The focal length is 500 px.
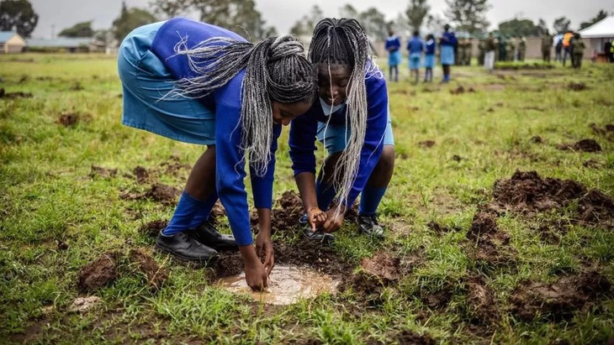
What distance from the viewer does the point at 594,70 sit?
19.4 m

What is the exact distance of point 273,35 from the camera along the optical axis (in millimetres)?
2615

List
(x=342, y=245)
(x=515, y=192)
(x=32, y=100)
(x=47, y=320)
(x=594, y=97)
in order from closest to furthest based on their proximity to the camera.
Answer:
(x=47, y=320), (x=342, y=245), (x=515, y=192), (x=32, y=100), (x=594, y=97)

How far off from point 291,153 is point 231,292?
92 cm

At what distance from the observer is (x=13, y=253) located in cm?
292

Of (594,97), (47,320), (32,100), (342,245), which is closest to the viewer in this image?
(47,320)

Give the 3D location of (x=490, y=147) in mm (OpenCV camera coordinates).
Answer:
(2059, -283, 5609)

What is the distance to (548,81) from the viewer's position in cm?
1409

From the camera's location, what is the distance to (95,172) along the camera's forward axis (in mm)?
4492

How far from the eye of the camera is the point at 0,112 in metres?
6.03

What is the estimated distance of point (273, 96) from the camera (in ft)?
7.45

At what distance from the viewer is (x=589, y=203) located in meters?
3.62

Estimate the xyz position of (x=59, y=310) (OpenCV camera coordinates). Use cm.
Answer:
(-120, 67, 242)

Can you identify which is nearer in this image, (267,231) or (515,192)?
(267,231)

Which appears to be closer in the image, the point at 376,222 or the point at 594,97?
the point at 376,222

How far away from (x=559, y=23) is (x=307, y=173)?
273 ft

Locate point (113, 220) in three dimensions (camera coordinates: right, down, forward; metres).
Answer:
(-1.35, 0.33, 3.49)

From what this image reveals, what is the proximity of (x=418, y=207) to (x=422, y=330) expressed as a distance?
173 cm

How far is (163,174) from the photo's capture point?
4.75 metres

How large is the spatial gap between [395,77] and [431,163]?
1079cm

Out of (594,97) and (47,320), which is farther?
(594,97)

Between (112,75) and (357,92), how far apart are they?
51.0 feet

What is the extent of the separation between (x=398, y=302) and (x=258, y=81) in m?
1.30
